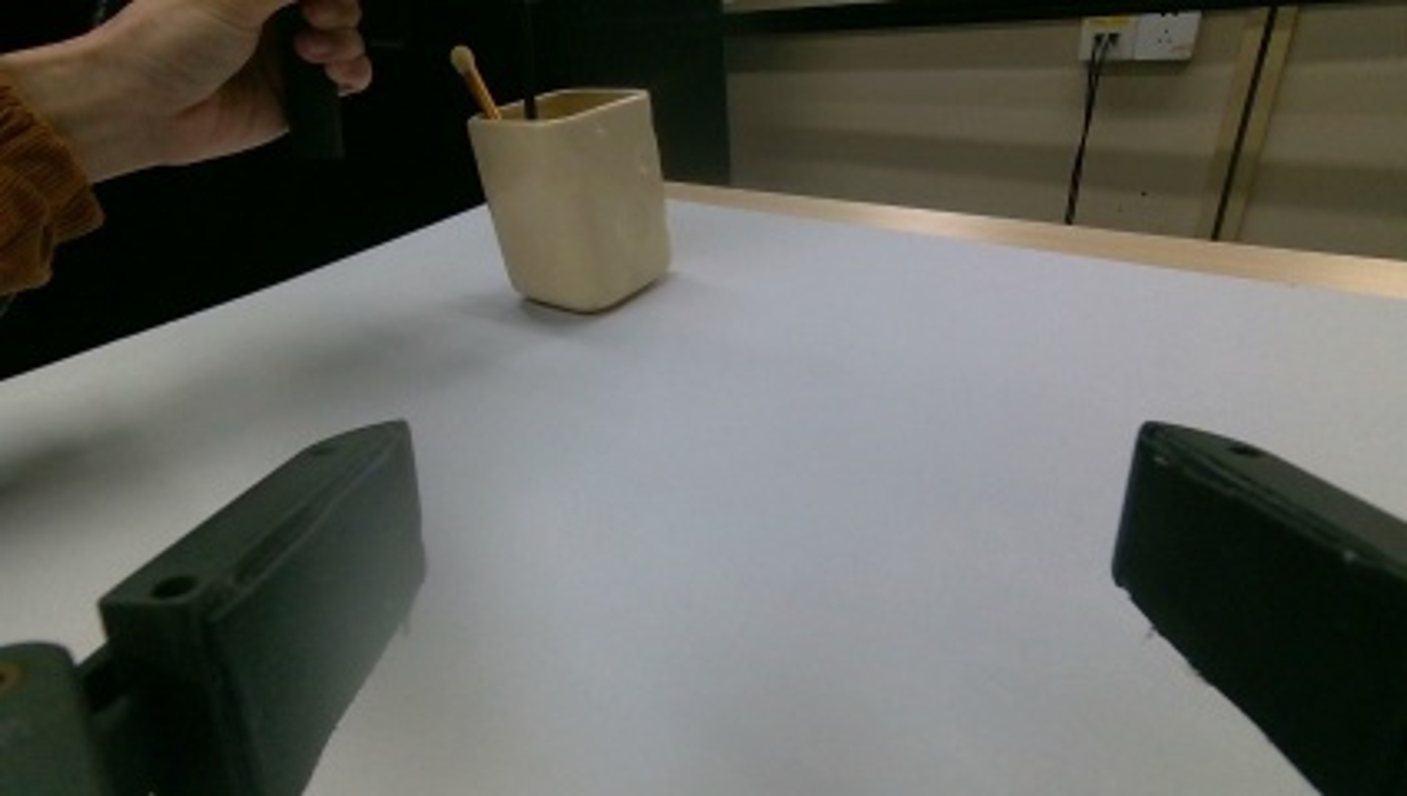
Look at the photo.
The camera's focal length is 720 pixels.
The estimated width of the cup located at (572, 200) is 0.10 meters.
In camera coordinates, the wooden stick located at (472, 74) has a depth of 0.40 meters.
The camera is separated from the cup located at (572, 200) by 0.38 meters.
